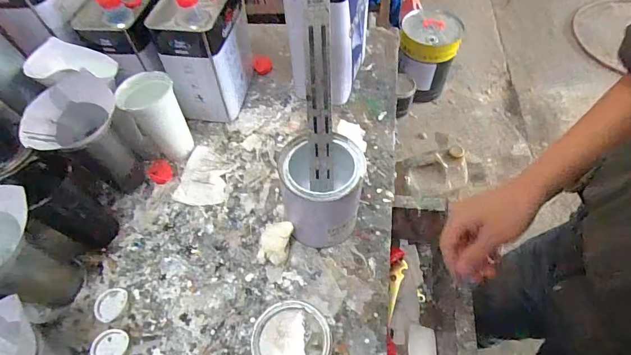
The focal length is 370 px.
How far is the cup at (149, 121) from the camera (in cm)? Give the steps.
Edge pixels: (151, 71), (151, 157)
Real size ≈ 14.0 cm
Size in the image = 157 − 71 = 86 px
Distance from the camera = focal length × real size / size in the image = 370 × 14.0 / 86 = 60.2 cm
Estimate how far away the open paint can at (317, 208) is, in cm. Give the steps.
Edge pixels: (332, 133), (332, 246)
Real size ≈ 15.4 cm
Size in the image = 246 − 133 = 113 px
Distance from the camera = focal length × real size / size in the image = 370 × 15.4 / 113 = 50.4 cm
